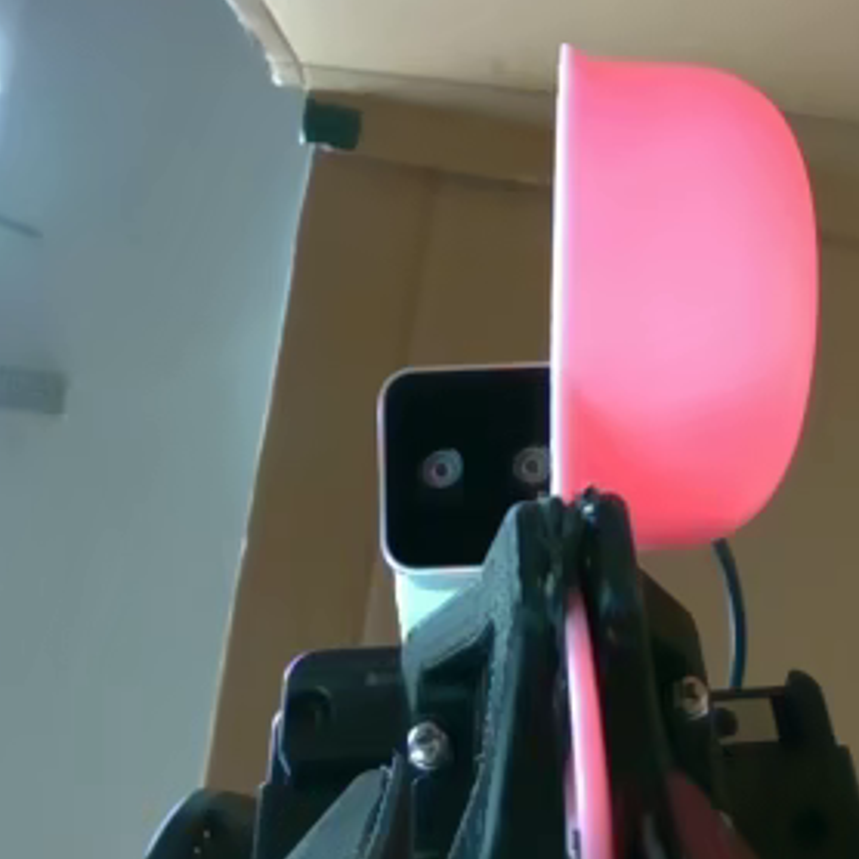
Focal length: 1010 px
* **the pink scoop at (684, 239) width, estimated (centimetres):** 3.4
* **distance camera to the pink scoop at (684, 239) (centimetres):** 12.6
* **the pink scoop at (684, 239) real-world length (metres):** 0.065
